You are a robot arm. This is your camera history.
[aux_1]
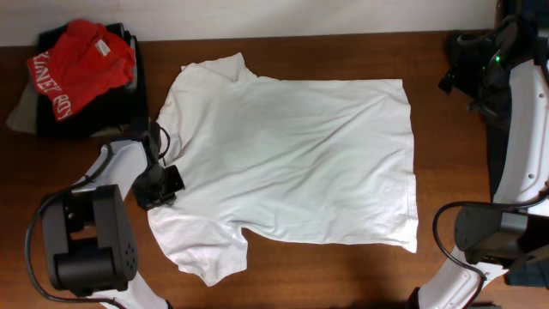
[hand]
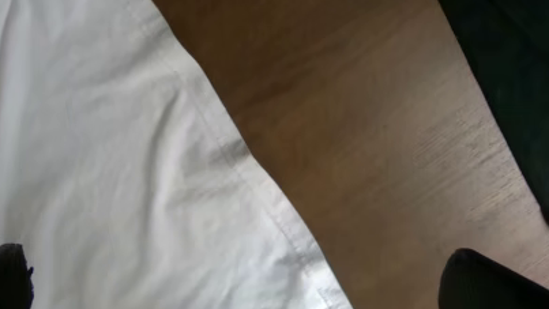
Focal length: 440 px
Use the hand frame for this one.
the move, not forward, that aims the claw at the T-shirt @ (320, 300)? 74 mm to the right, 244 mm down
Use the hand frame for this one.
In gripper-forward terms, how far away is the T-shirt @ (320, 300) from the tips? ~210 mm
